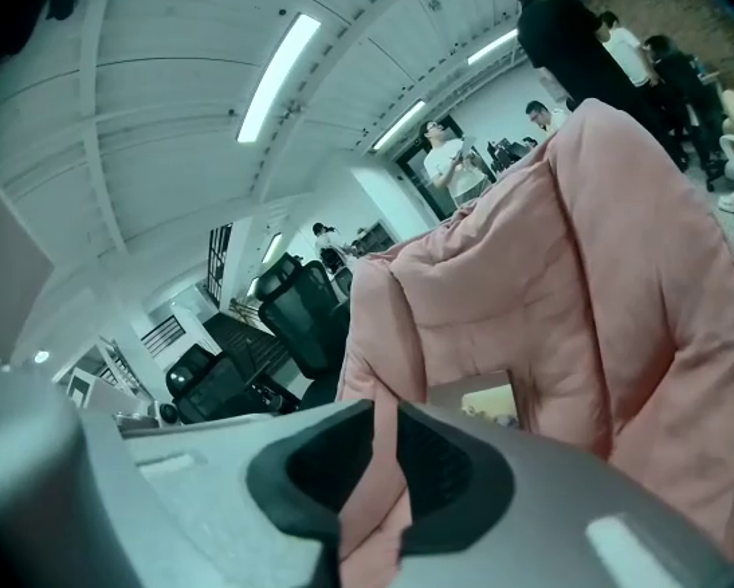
<question>What's the depth to the book at (486, 400)? No need to be exact.</question>
<answer>Somewhere near 11 in.</answer>
<question>Which one is deeper in the image, pixel (397, 321) or pixel (255, 249)?</question>
<answer>That's pixel (255, 249).</answer>
<question>Which of the two, pixel (423, 314) or pixel (334, 195), is further from the camera?</question>
<answer>The more distant is pixel (334, 195).</answer>
<question>What's the difference between how far pixel (407, 125) is and how far pixel (381, 278) is from the camera? No need to be exact.</question>
<answer>It's 122 in farther away.</answer>
